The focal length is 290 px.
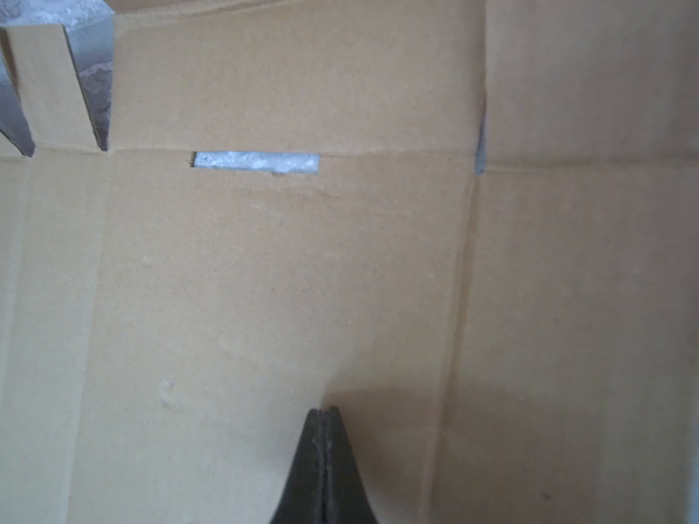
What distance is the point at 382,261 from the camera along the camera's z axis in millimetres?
99

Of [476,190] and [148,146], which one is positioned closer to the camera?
[476,190]

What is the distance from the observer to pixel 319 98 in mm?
105

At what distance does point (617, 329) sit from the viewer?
0.278 feet

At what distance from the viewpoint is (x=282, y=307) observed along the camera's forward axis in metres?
0.105

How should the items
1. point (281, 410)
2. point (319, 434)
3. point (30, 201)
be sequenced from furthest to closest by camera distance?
point (30, 201)
point (281, 410)
point (319, 434)

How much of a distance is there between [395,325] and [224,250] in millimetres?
69

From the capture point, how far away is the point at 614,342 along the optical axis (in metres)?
0.085

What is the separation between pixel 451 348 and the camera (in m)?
0.094

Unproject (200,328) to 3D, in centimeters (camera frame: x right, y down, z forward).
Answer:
(-5.9, 2.5, 11.1)

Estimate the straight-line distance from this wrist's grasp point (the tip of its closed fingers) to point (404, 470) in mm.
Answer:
30

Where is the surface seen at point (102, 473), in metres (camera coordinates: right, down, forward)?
(-0.107, 0.086, 0.119)

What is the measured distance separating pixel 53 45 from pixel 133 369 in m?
0.135

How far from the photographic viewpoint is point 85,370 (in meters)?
0.124

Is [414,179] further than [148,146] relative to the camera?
No

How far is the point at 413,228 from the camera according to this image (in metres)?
0.097

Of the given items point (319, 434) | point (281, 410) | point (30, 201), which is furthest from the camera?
point (30, 201)

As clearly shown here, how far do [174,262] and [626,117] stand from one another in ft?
0.494

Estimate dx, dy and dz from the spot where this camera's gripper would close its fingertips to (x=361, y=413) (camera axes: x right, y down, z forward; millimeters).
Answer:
(14, -2, 4)

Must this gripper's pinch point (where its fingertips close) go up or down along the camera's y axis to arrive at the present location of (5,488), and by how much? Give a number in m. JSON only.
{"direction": "down", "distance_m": 0.059}

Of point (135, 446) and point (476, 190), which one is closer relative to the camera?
point (476, 190)

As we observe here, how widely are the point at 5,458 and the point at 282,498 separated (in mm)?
183

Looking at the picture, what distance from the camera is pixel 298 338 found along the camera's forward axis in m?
0.103

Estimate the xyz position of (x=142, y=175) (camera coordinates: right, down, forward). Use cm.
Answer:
(-9.2, -3.6, 12.1)

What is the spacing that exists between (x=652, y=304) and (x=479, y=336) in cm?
4.1

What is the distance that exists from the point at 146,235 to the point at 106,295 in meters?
0.033

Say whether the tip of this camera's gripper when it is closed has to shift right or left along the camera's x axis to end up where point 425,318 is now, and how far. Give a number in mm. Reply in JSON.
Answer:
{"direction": "right", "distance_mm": 34}
